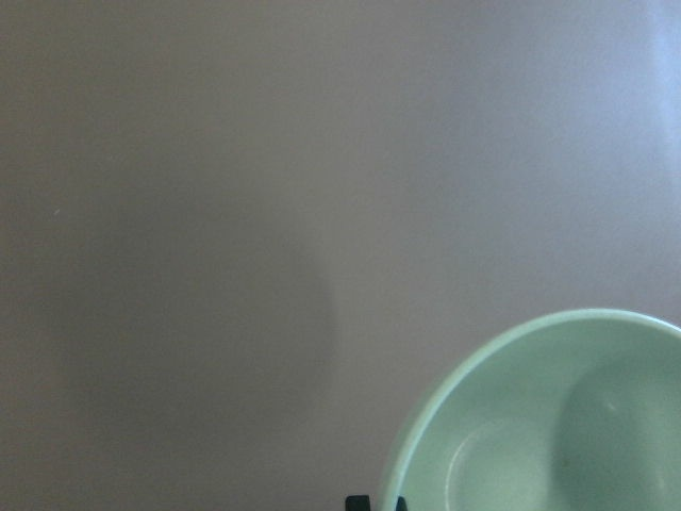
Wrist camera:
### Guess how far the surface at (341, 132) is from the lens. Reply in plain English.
30.6 cm or so.

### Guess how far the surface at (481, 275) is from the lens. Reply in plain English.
32.7 cm or so.

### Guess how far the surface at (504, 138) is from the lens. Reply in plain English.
34.4 cm or so.

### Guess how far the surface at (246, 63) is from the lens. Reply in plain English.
29.1 cm or so.

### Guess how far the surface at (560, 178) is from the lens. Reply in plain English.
35.5 cm or so.

